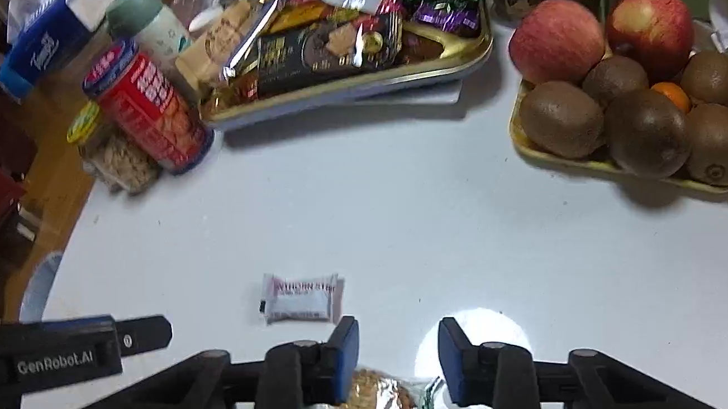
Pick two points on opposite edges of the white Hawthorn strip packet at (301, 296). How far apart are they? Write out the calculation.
True size ≈ 2.9 cm
Edge pixels: (301, 279), (301, 319)
Size in pixels = 319 - 279 = 40 px
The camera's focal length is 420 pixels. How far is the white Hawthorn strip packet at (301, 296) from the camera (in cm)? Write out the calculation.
Distance = focal length · true size / size in pixels = 420 · 2.9 / 40 = 30.4 cm
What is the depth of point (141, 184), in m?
0.435
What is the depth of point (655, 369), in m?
0.206
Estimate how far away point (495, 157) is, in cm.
31.4
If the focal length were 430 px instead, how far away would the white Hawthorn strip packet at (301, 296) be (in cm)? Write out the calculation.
Distance = focal length · true size / size in pixels = 430 · 2.9 / 40 = 31.2 cm
